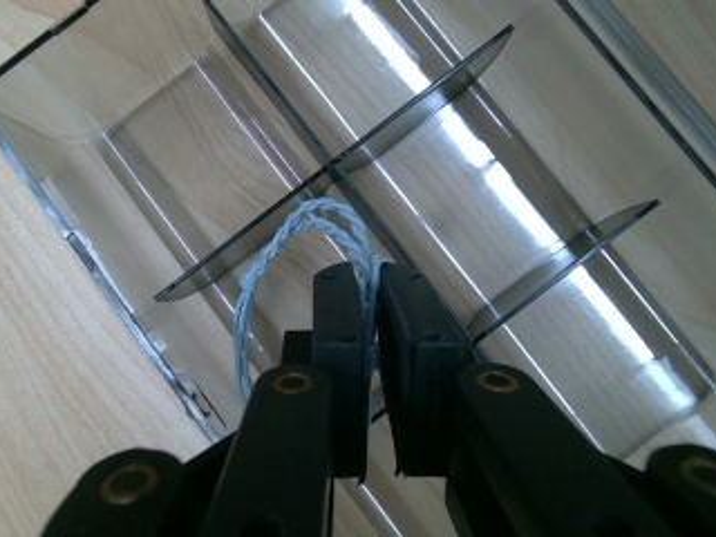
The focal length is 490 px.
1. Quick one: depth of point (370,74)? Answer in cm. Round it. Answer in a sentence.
The depth of point (370,74) is 15 centimeters.
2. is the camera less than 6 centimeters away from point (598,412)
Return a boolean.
False
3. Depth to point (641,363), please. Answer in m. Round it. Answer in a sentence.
In this image, the depth of point (641,363) is roughly 0.15 meters.
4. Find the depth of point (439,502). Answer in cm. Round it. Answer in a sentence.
Point (439,502) lies at roughly 15 centimeters from the camera.
